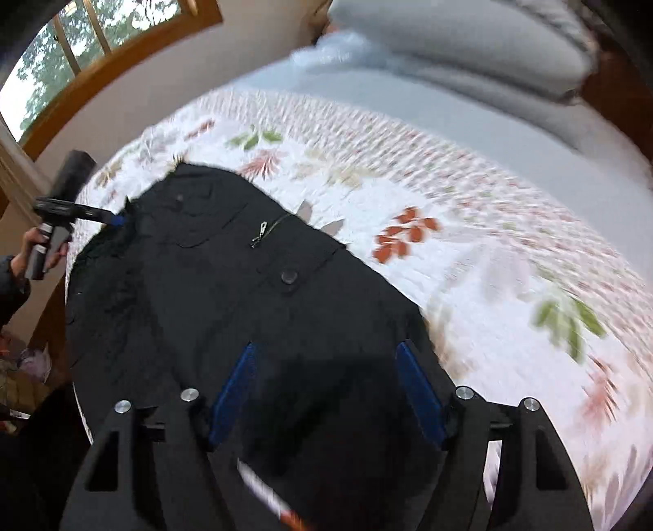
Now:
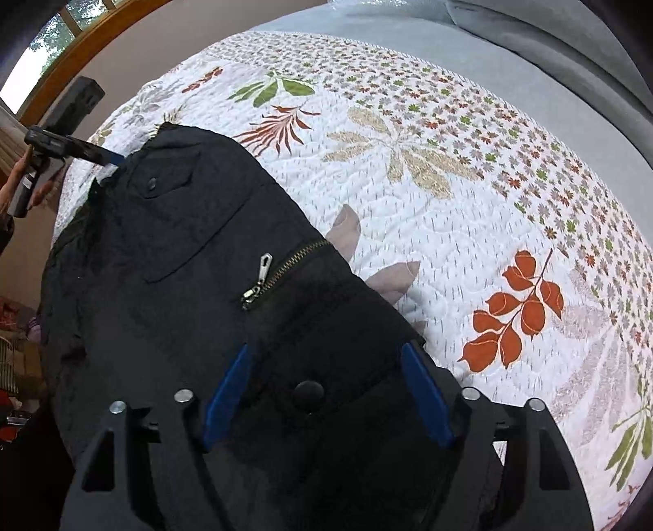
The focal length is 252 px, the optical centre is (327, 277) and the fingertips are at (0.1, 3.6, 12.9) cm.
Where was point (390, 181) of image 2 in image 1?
[328, 186]
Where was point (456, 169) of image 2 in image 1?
[369, 173]
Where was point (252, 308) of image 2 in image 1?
[257, 246]
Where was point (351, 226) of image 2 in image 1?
[307, 209]
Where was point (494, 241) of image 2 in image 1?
[389, 204]
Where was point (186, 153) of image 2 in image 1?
[203, 178]
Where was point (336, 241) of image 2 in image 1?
[300, 217]
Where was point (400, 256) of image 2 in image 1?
[334, 218]
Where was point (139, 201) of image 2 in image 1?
[170, 207]
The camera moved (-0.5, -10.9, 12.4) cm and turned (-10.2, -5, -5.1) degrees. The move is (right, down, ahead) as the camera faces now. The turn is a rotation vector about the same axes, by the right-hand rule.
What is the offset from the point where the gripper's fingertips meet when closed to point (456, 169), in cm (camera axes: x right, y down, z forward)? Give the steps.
Same point in image 1: (369, 173)
Lens distortion: too large to triangulate
Estimated depth ≈ 17.6 cm
Right of the camera ≈ 10.8 cm
Down from the camera ≈ -9.1 cm
From the fingertips = (right, down, depth) − fingertips = (10.8, -9.1, 17.6) − (0.1, 3.6, 12.9) = (10.7, -12.7, 4.7) cm
Between the fingers? no
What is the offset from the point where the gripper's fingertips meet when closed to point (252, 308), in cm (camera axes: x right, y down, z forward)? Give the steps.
Same point in image 1: (257, 246)
Lens distortion: small
Corrected for the turn = (257, 246) rotated by (10.2, 5, 5.1) degrees = (283, 195)
Disparity in y = 195 − 308 = -113 px
Pixels from centre = 195 − 277 = -82 px
Depth = (focal length × move down − pixels from centre × move ahead) ÷ disparity = (252 × (-10.9) − (-82) × 12.4) ÷ (-113) = (-2746.8 − (-1016.8)) ÷ (-113) = -1730 ÷ (-113) = 15.3 cm
Right of the camera = (x − centre x) × depth ÷ focal length = (252 − 327) × 15.3 ÷ 252 = -4.6 cm
Down from the camera = (y − centre y) × depth ÷ focal length = (308 − 277) × 15.3 ÷ 252 = 1.9 cm
From the fingertips = (right, down, depth) − fingertips = (-4.6, 1.9, 15.3) − (0.1, 3.6, 12.9) = (-4.7, -1.7, 2.4) cm
Between the fingers? no
